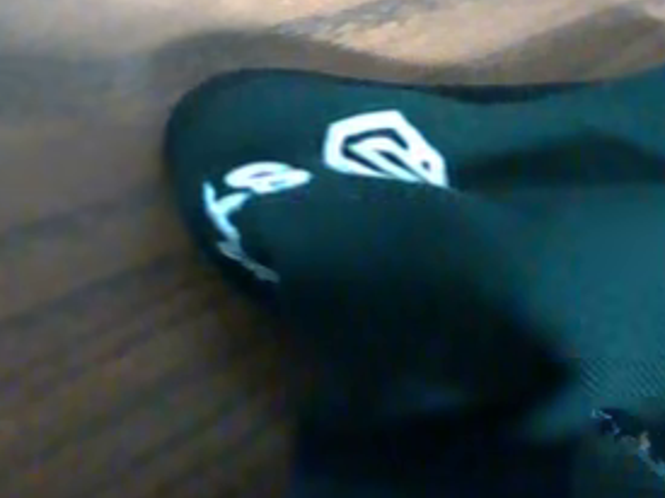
**Okay, and how long is the white logo near (x=376, y=146) in centimeters?**
1.7 centimeters.

**Say the depth of the white logo near (x=376, y=146). Report lengths in centimeters.**
11.4 centimeters.

